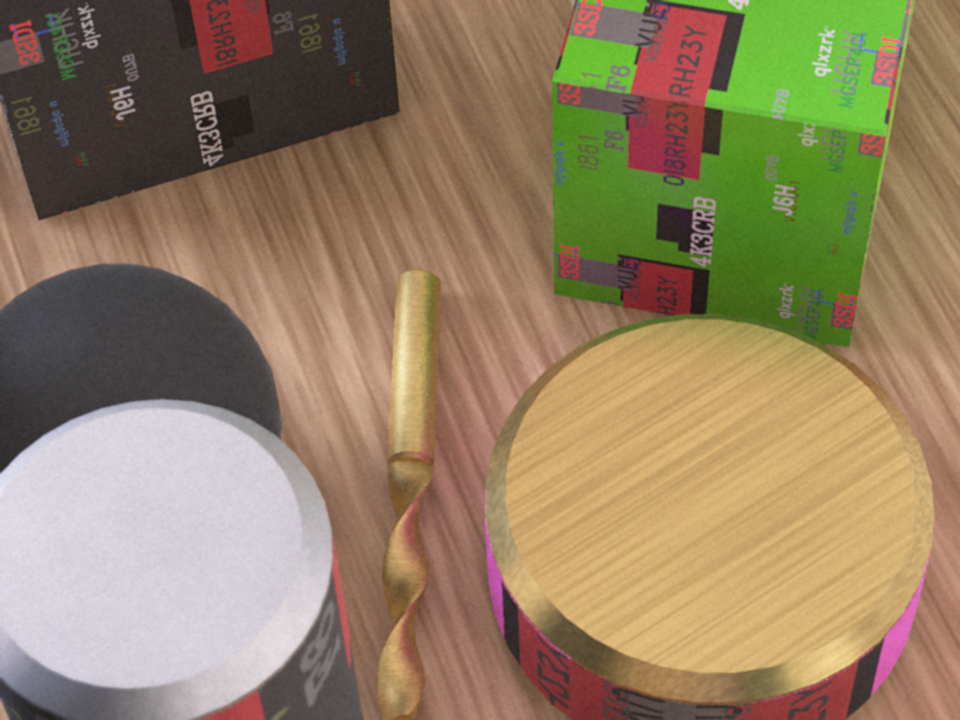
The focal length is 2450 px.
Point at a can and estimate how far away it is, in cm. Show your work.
Pixel: (706, 526)
Endpoints: (485, 517), (933, 517)
Size in the image = 933 - 485 = 448 px
True size: about 8.4 cm
Depth = focal length * true size / size in the image = 2450 * 8.4 / 448 = 45.9 cm
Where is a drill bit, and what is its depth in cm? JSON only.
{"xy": [409, 486], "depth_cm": 49.6}
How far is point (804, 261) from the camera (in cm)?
49.8
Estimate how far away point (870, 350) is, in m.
0.520
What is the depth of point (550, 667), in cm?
45.9
